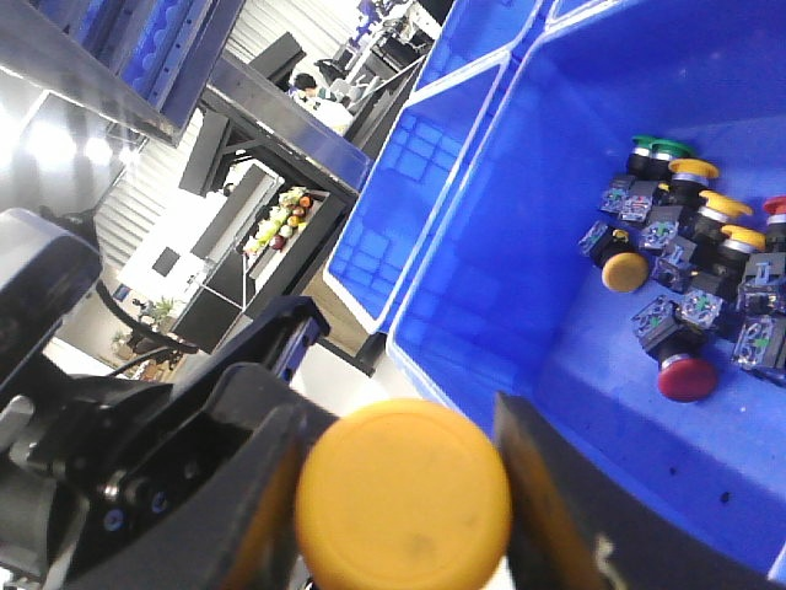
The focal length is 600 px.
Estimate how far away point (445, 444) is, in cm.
10.2
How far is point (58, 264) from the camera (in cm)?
17.3
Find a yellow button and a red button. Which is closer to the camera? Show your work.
Yellow button: at (402, 503), depth ≈ 9.5 cm
Red button: at (689, 380), depth ≈ 41.8 cm
Depths: 9.5 < 41.8
Answer: yellow button
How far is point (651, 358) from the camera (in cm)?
48.2
